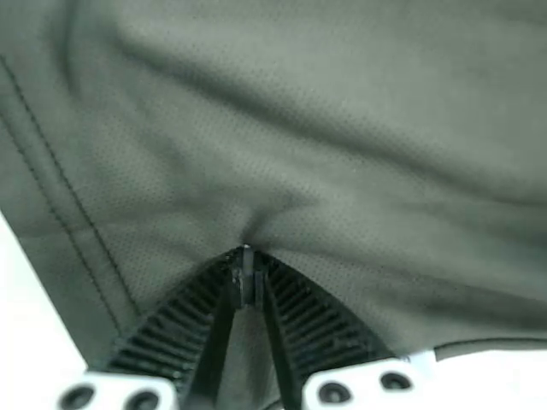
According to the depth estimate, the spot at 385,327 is 139 mm from the camera.
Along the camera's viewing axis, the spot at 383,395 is 70 mm out.
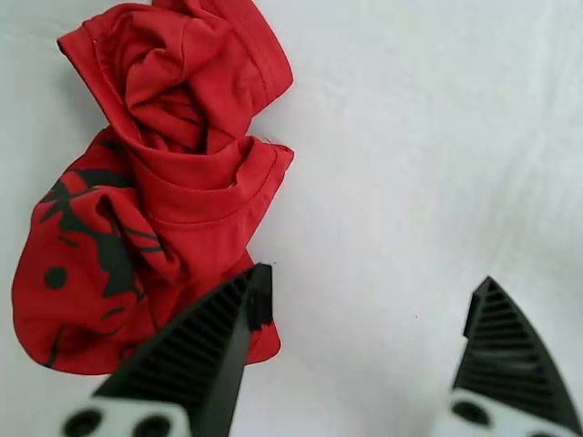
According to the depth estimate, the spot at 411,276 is 222 mm from the camera.
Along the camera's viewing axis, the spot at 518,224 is 209 mm out.
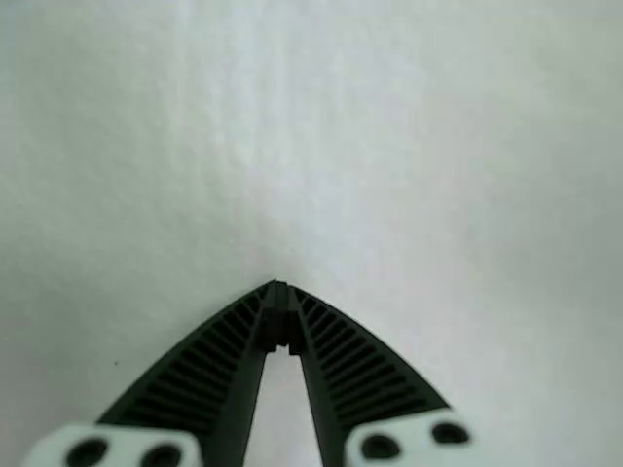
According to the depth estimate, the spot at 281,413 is 135 mm from the camera.
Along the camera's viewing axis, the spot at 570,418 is 125 mm out.
